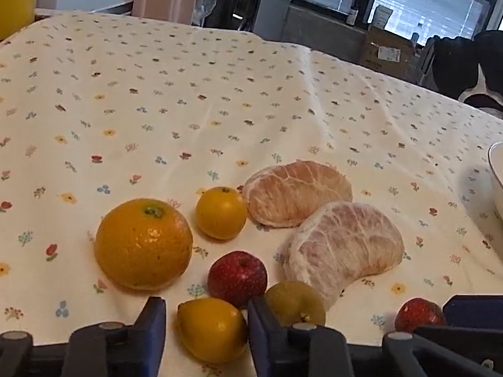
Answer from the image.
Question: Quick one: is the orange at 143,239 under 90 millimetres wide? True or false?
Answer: True.

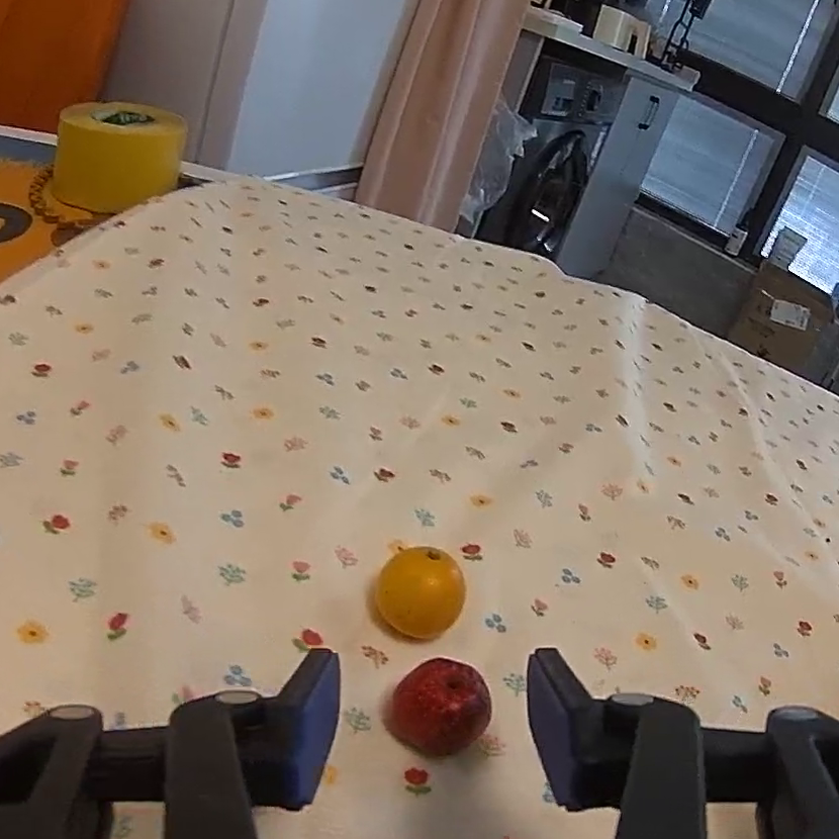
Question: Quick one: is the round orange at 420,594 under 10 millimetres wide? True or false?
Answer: False.

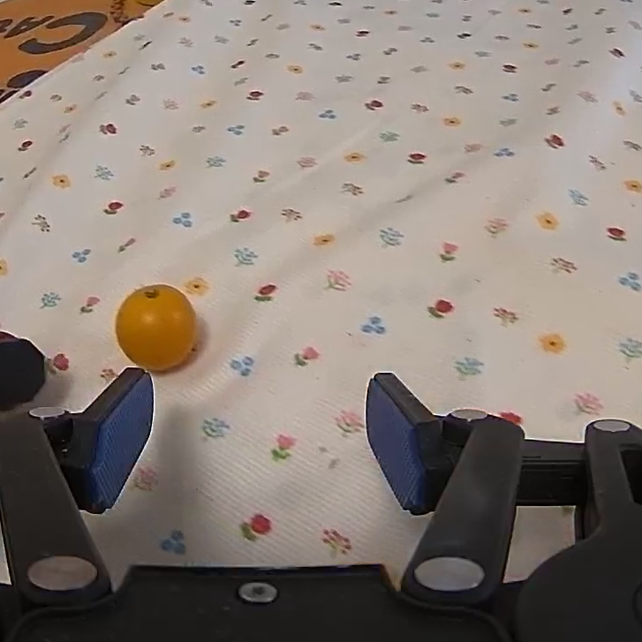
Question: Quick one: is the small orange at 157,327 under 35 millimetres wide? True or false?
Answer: True.

